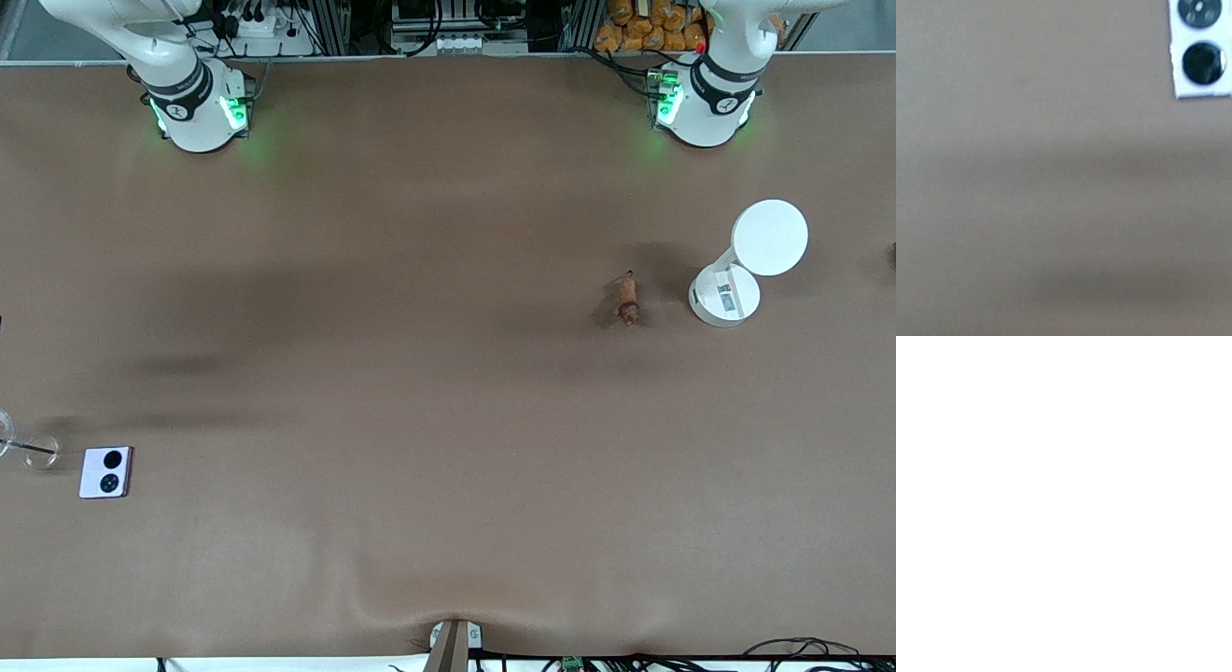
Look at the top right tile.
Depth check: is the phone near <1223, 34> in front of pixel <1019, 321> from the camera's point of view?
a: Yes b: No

a

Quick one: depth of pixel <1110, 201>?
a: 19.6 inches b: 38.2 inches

a

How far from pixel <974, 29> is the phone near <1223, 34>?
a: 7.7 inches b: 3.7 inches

a

